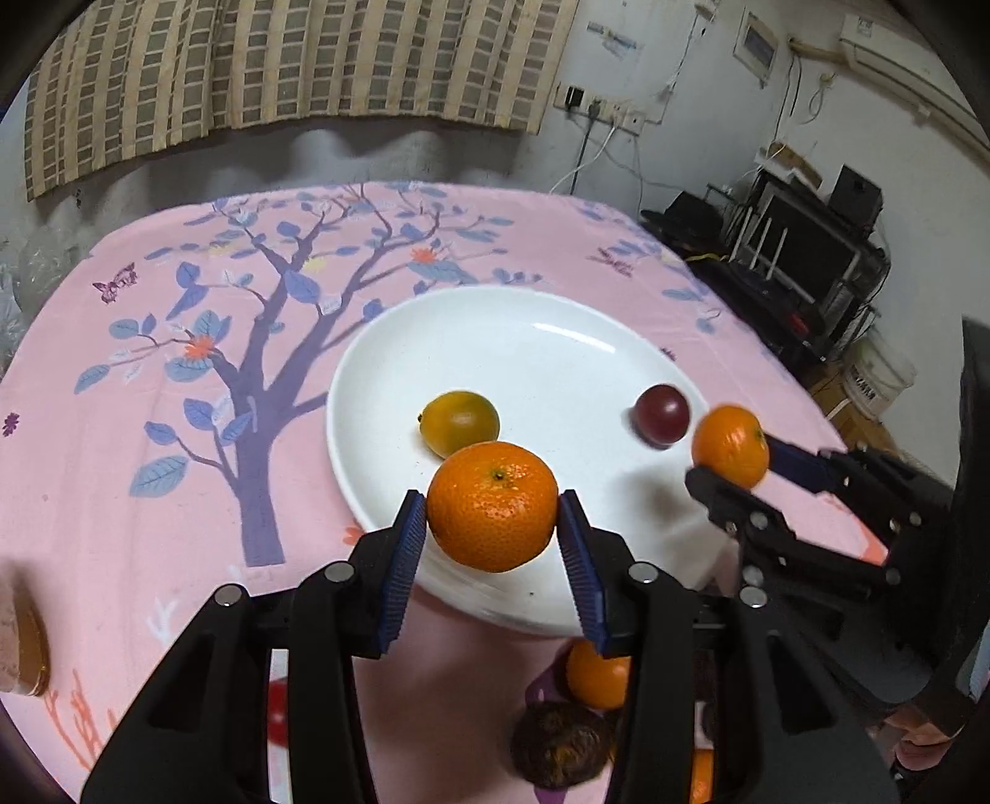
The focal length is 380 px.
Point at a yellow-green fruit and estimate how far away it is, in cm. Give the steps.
Location: (458, 422)
Edge pixels: (421, 435), (494, 407)
Size in the image = sqrt((494 - 421)^2 + (435 - 407)^2) = 78 px
Real size ≈ 4.0 cm
Distance from the camera = focal length * real size / size in the image = 380 * 4.0 / 78 = 19.5 cm
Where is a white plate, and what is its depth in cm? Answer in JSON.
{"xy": [557, 347], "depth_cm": 29.3}
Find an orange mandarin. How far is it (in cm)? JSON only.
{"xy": [492, 506], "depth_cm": 10.9}
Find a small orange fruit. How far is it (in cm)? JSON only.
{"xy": [598, 675], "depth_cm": 12.4}
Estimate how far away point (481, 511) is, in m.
0.109
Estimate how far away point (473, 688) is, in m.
0.134
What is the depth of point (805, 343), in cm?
73.2
